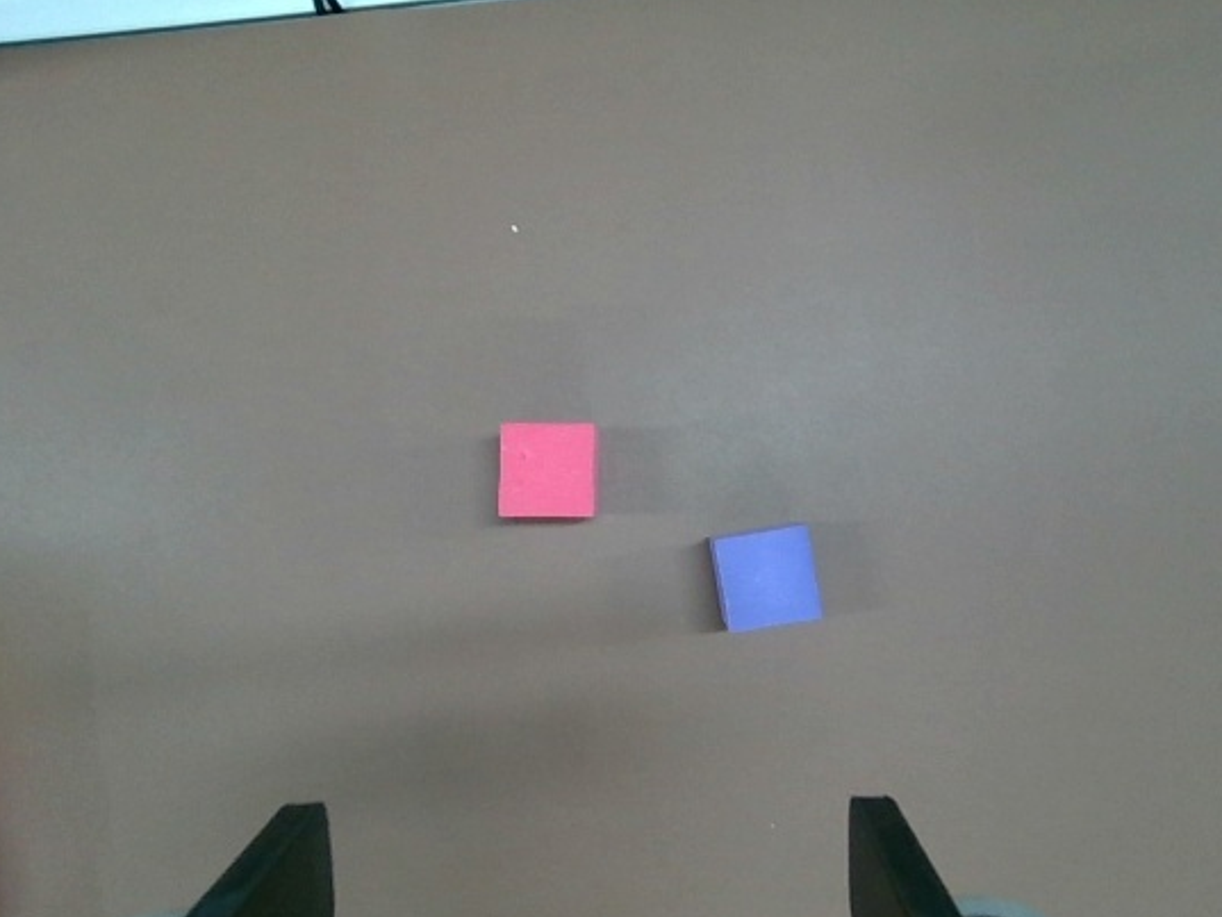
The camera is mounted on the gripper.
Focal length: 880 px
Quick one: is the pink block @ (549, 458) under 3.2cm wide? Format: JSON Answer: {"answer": false}
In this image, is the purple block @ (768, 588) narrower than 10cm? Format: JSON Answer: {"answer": true}
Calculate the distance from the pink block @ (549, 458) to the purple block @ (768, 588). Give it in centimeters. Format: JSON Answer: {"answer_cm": 15.9}
